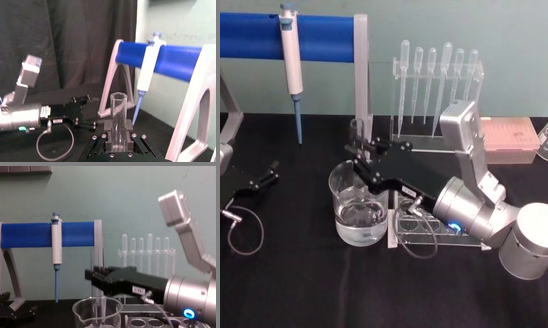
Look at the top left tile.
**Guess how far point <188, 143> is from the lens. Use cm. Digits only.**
39.9

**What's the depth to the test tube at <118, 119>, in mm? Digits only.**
141

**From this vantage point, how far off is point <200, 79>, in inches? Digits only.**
9.7

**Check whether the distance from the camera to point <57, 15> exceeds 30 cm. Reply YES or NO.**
YES.

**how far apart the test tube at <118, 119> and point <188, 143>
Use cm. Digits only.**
37.1

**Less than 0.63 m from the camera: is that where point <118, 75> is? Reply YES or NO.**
NO.

